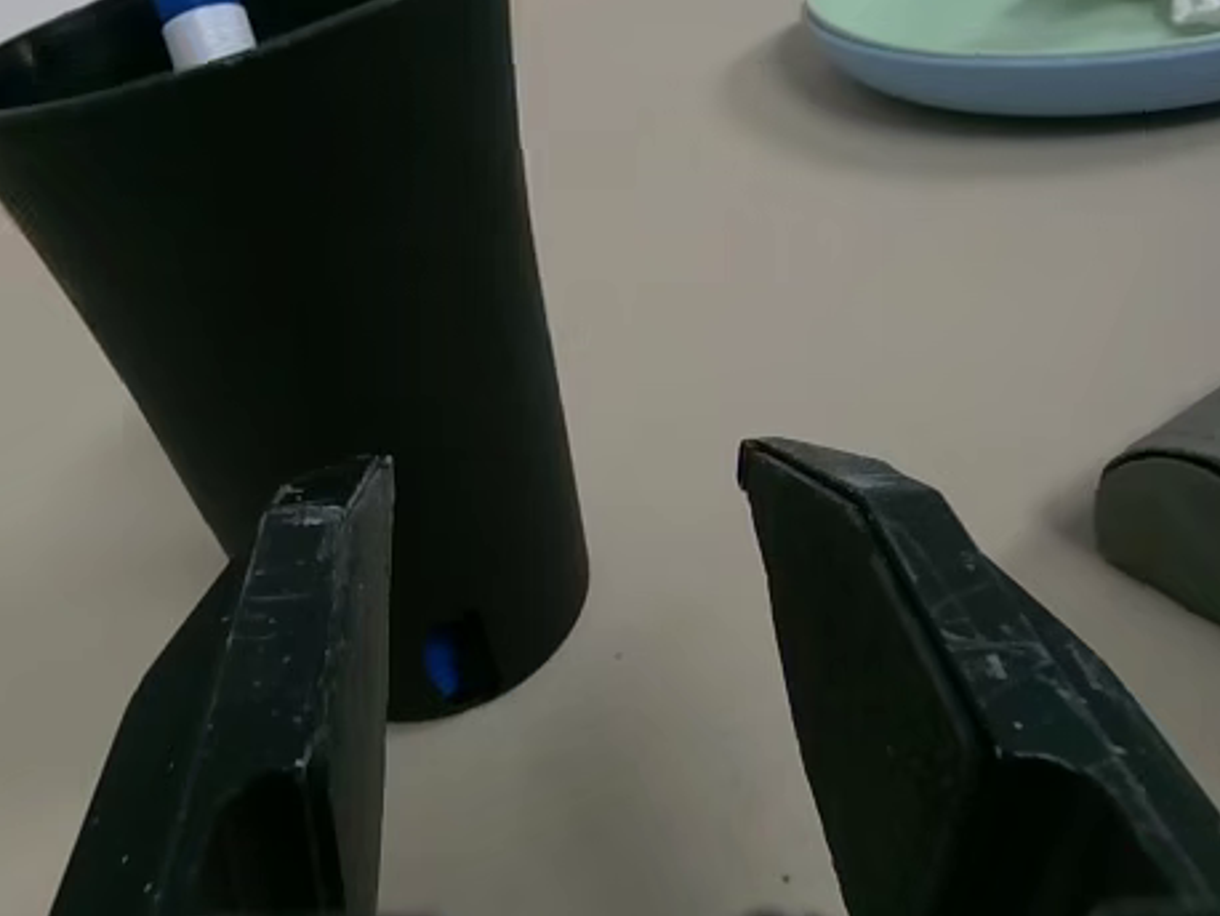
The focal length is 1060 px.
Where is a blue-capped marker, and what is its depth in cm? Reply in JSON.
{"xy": [206, 27], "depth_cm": 15.4}
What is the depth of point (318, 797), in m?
0.061
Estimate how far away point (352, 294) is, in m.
0.132
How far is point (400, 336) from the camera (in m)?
0.138
